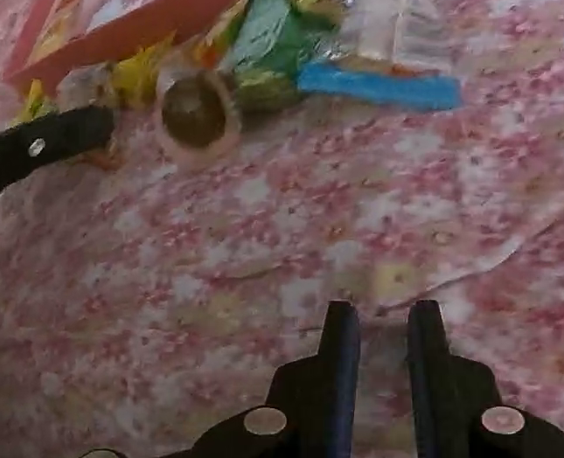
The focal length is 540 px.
For this image, is the camera closer to the point at (454, 212) or not, when compared with the point at (1, 30)? Return JSON.
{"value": true}
Looking at this photo, what's the depth of the point at (151, 233)? Answer in inches. Return JSON.
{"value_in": 8.1}
Depth to the point at (85, 239), please. Answer in inches. Return JSON.
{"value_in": 9.0}
What's the z-distance of the point at (490, 408) from the camera? Answer in inches. Return JSON.
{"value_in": 3.0}
Find the distance between the point at (442, 8) and the camera. Answer in inches. Return JSON.
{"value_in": 7.0}
Quick check: how far is the point at (1, 30) from the point at (22, 42)? Answer in inches. Return JSON.
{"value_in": 5.8}
